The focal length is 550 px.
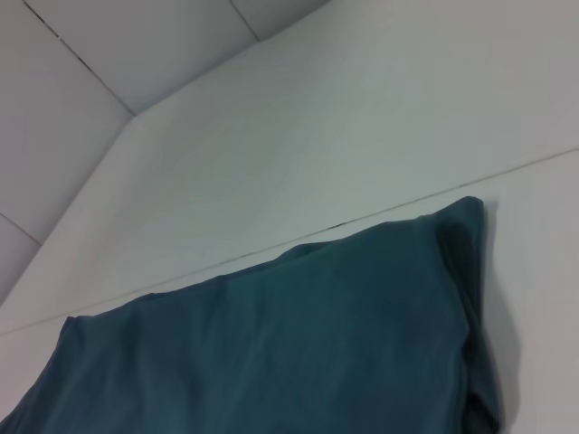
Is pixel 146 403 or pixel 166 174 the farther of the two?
pixel 166 174

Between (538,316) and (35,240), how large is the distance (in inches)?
36.95

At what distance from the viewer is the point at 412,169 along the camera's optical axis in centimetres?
47.3

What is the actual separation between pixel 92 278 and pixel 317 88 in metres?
0.40

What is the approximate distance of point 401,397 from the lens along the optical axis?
316mm

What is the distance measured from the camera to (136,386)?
19.86 inches

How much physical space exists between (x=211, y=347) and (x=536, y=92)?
338 mm

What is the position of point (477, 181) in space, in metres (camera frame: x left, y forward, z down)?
(-0.137, 0.413, -0.029)

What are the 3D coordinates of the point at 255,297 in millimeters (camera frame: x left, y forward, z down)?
(34, 481, 68)

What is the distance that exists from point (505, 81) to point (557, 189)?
0.506ft

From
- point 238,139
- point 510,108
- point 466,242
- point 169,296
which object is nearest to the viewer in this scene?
point 466,242

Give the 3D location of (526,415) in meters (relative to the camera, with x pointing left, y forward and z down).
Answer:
(-0.115, 0.276, 0.098)

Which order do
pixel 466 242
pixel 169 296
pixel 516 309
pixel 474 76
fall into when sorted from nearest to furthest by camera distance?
pixel 516 309 → pixel 466 242 → pixel 474 76 → pixel 169 296

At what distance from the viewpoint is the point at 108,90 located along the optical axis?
1.22 meters

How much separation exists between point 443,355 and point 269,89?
24.24 inches

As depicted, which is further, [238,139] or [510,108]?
[238,139]

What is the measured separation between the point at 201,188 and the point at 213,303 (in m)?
0.27

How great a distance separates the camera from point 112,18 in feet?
3.57

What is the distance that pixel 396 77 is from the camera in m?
0.61

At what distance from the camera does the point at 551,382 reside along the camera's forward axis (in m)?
0.28

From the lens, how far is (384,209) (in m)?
0.46

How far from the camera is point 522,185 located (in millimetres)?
382

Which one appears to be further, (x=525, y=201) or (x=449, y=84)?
(x=449, y=84)
